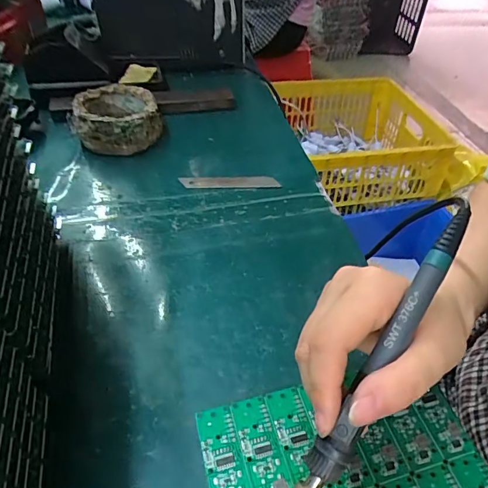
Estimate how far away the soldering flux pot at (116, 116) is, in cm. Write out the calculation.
Endpoints: (71, 120), (163, 120)
Actual size ≈ 9.9 cm
Apparent size = 163 − 71 = 92 px
Focal length ≈ 430 px
Depth = focal length × actual size / apparent size = 430 × 9.9 / 92 = 46.3 cm
